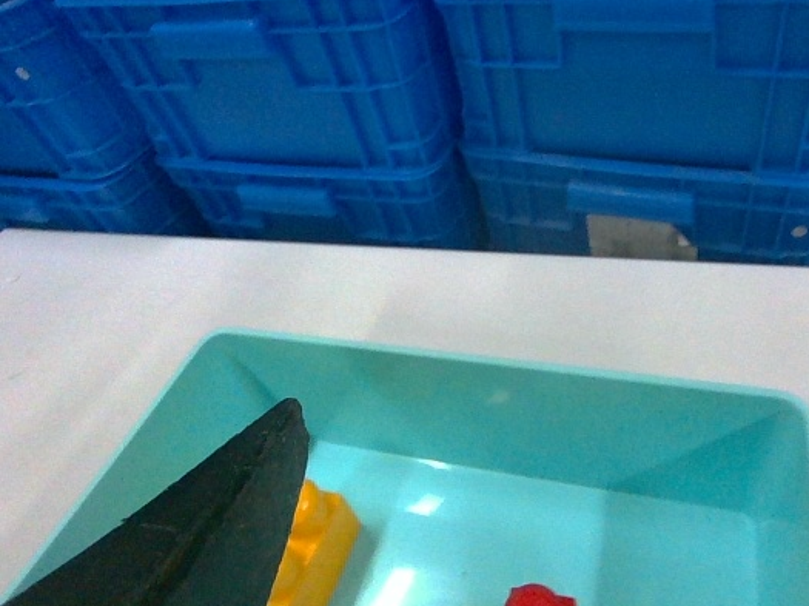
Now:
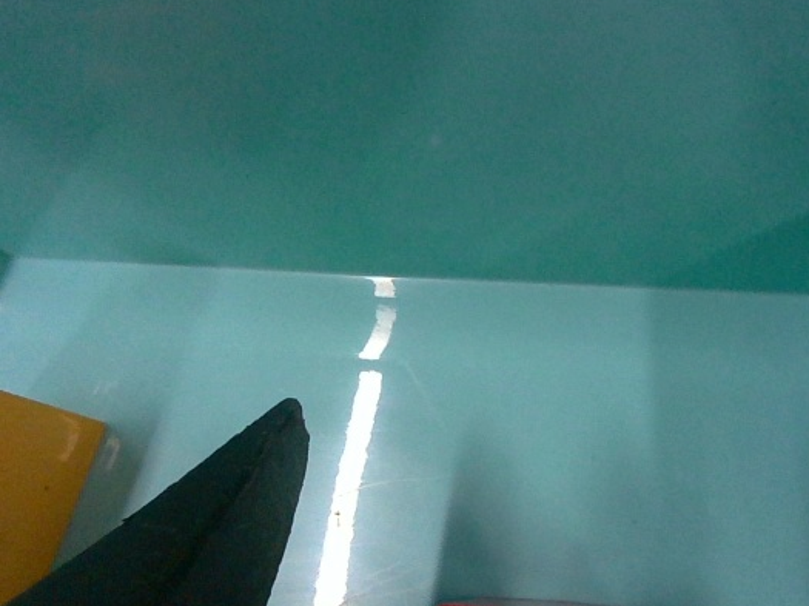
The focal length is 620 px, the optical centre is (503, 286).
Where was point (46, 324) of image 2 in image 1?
[330, 474]
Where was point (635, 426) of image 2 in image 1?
[595, 550]
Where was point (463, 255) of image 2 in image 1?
[529, 465]
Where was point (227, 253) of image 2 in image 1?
[422, 451]
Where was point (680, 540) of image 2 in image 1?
[608, 599]
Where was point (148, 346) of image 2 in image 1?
[379, 490]
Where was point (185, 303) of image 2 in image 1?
[397, 472]
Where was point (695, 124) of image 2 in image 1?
[613, 430]
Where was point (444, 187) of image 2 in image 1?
[526, 438]
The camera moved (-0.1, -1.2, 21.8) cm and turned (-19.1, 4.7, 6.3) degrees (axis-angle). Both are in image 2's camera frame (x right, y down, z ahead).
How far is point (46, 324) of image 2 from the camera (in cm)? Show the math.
Match in image 1: (330, 474)
Lens distortion: small
Corrected for the turn = (330, 474) rotated by (19.1, -4.7, -6.3) degrees = (293, 284)
Disparity in x = 293 - 46 = 247 px
Pixels from centre = 293 - 503 = -210 px
Depth = (focal length * move right - pixels from centre * move ahead) / disparity = (620 * (-0.1) - (-210) * 21.8) / 247 = (-62 - (-4578)) / 247 = 4516 / 247 = 18.3 cm
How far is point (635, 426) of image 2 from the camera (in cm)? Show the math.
Match in image 1: (595, 550)
Lens distortion: small
Corrected for the turn = (595, 550) rotated by (19.1, -4.7, -6.3) degrees = (553, 320)
Disparity in y = 320 - 426 = -106 px
Pixels from centre = 320 - 286 = 34 px
Depth = (focal length * move down - pixels from centre * move ahead) / disparity = (620 * (-1.2) - 34 * 21.8) / (-106) = (-744 - 741.2) / (-106) = -1485.2 / (-106) = 14.0 cm
